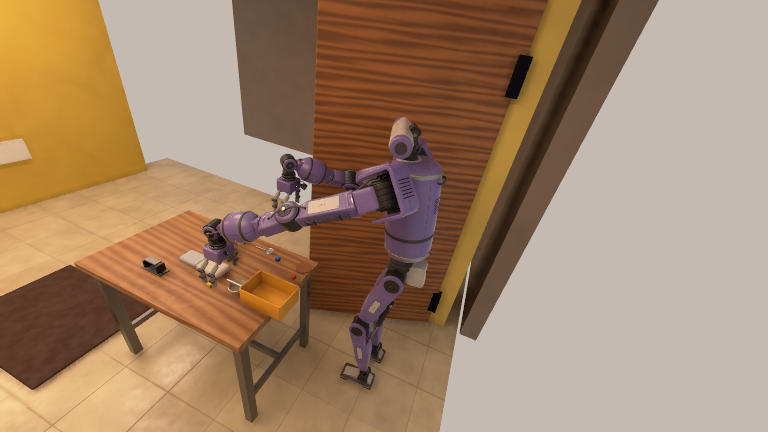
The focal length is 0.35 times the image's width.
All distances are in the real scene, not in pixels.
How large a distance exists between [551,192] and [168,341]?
2.46 m

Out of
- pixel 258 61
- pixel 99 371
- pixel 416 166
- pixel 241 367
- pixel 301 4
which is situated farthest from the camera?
pixel 258 61

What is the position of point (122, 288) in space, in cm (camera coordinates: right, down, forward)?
(-115.0, 31.9, 123.9)

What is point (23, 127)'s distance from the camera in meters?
2.45

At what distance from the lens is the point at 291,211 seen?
40.43 inches

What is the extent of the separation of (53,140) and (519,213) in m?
4.08

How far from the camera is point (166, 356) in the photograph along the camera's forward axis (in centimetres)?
170.7

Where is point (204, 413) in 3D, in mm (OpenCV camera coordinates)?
(-954, 1050, 1498)

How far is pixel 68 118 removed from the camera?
269.5cm

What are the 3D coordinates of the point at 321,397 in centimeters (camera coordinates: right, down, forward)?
(-36.7, 106.7, 165.6)

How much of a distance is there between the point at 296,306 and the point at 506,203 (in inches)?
69.51

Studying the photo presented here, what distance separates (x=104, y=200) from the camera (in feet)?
9.43

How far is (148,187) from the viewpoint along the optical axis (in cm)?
320.2

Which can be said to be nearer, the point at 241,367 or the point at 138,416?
the point at 241,367

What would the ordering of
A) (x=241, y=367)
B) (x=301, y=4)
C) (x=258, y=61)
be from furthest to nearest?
(x=258, y=61) → (x=301, y=4) → (x=241, y=367)

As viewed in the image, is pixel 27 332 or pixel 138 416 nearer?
pixel 138 416

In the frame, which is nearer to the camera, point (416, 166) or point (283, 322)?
point (416, 166)

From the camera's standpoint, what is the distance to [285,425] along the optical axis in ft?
4.96

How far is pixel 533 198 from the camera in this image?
1559mm

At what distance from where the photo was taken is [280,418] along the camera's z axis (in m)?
1.53

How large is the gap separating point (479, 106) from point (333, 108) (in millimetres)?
722

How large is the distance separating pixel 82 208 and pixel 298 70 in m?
3.08

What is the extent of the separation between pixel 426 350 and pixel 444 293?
0.42 m
